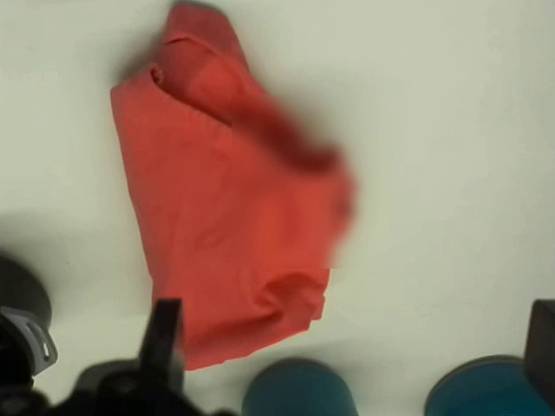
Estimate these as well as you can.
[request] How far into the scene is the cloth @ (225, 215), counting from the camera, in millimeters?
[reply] 428 millimeters
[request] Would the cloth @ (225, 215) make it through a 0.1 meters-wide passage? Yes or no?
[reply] no
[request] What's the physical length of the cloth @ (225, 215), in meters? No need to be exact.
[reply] 0.24 meters
